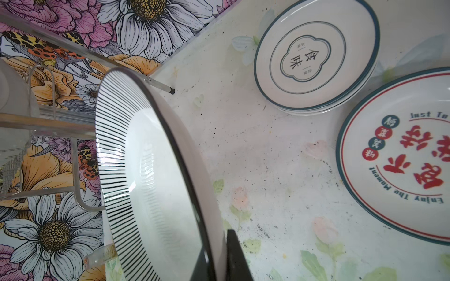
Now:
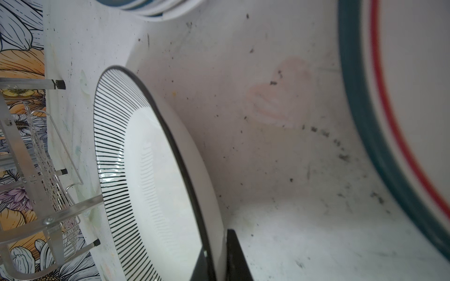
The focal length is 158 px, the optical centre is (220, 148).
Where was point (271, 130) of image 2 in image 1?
[310, 158]
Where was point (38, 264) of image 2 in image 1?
[57, 208]
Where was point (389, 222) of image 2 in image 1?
[338, 192]
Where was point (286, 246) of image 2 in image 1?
[304, 201]
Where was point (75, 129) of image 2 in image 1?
hidden
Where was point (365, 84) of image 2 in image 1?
[339, 154]
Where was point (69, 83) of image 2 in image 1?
[180, 94]
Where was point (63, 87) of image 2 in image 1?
[172, 92]
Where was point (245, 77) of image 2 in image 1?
[305, 139]
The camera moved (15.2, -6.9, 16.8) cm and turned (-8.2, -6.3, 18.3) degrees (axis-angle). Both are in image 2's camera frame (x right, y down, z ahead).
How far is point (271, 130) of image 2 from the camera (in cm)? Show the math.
Same point in image 1: (310, 158)
Lens distortion: small
With the camera's turn undone = (310, 158) rotated by (8.2, 6.3, -18.3) degrees = (331, 101)
Shift in x = 331 - 271 = 60 px
Pixels from centre = 331 - 220 = 111 px
Depth = (focal length * move right - pixels from centre * move ahead) / shift = (158 * 15.2 - 111 * 16.8) / 60 = (2401.6 - 1864.8) / 60 = 536.8 / 60 = 8.9 cm
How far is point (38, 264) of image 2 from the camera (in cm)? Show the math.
Same point in image 1: (57, 208)
Lens distortion: small, but non-square pixels can throw off triangulation
Depth ~ 53.9 cm
